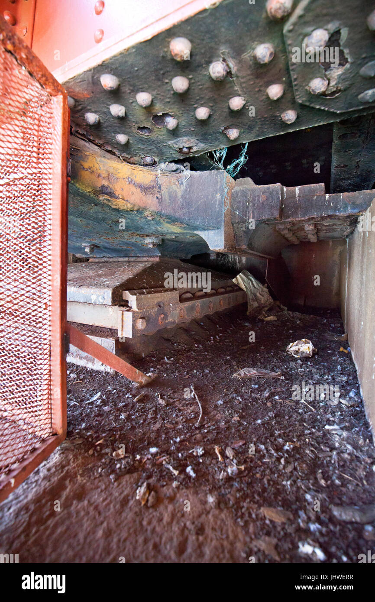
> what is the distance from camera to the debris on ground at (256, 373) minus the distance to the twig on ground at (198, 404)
15.1 centimetres
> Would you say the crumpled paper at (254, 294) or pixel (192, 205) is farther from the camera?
the crumpled paper at (254, 294)
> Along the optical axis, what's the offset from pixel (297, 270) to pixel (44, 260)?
-142.5 centimetres
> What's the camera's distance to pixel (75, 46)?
62.8 centimetres
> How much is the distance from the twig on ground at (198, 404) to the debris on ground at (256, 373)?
24.3 centimetres
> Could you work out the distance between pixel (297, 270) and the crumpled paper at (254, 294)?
52.2 centimetres
